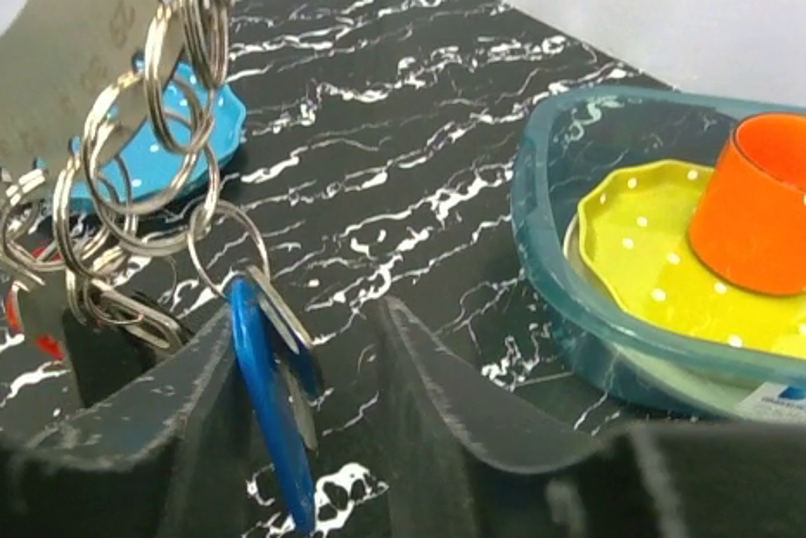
[request] To push the yellow plate at <635, 217> aside, should the gripper travel along the right or left part of the frame?
A) left
B) right
[reply] B)
[request] Which way, right or left, should you tell someone standing in front of the camera and facing it to turn so the yellow plate at <635, 217> is straight ahead?
A) left
B) right
[reply] A)
[request] Does the left side of the frame lie nearer to the orange cup than the right side does?
A) no
B) yes
[reply] A)
